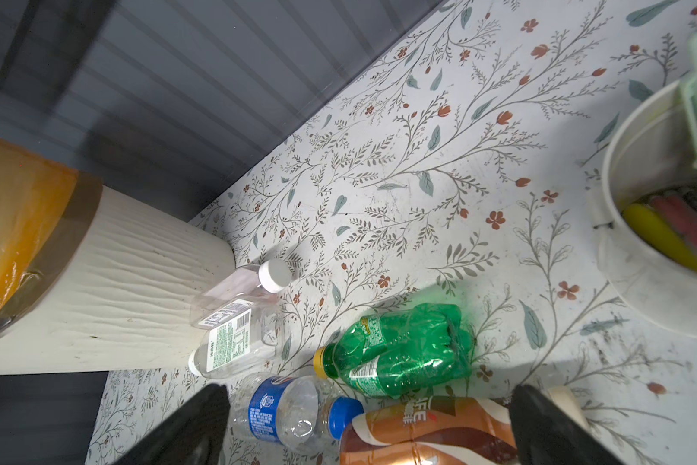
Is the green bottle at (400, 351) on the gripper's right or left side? right
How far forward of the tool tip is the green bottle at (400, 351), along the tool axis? 0.107 metres
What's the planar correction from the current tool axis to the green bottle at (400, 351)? right: 0.021 metres / down: 0.094 metres
